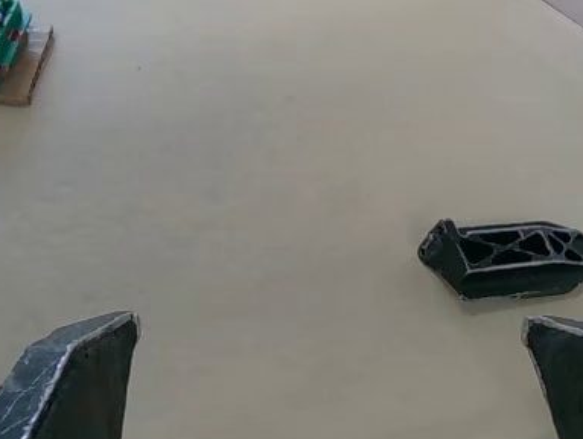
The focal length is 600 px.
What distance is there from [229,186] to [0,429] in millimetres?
157

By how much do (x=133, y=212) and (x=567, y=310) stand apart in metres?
0.15

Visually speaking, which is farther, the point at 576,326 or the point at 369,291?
the point at 369,291

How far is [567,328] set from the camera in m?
0.09

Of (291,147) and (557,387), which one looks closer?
(557,387)

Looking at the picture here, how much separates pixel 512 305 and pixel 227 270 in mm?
95

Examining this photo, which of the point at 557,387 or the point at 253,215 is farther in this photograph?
the point at 253,215

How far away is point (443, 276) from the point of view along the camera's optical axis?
201mm

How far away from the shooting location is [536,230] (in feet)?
0.66

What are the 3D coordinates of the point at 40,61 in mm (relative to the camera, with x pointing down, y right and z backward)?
(-64, -102, -250)

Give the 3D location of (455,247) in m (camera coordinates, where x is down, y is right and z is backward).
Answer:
(0.009, 0.053, -0.193)

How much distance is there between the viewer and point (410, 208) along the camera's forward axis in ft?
0.72

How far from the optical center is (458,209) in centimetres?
21.8

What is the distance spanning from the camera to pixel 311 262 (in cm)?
19.8

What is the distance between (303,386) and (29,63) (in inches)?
6.84

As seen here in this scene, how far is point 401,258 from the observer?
0.20 m

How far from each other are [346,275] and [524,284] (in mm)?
58

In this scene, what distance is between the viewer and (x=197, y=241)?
199 millimetres

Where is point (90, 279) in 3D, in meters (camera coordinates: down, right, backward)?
(0.019, -0.061, -0.184)

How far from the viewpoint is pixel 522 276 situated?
0.635 ft
